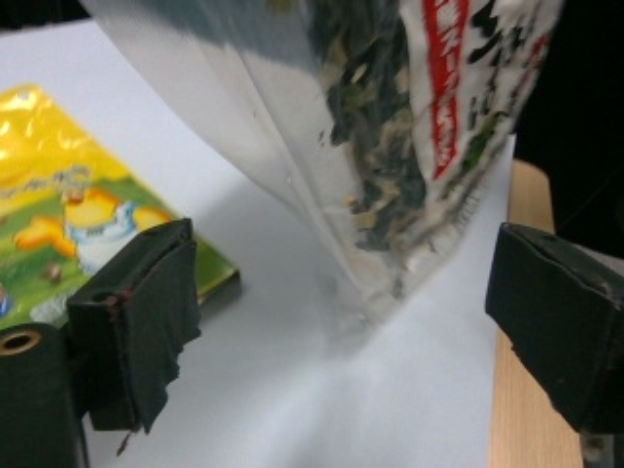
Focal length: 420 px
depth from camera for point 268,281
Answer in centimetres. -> 21.6 centimetres, roughly.
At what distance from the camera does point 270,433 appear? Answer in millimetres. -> About 156 millimetres from the camera.
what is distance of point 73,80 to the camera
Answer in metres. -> Looks like 0.357 metres.
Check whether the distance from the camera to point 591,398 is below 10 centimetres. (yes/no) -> Yes
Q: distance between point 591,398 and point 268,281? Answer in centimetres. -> Somewhere around 15.8 centimetres.
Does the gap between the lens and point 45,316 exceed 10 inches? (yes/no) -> No
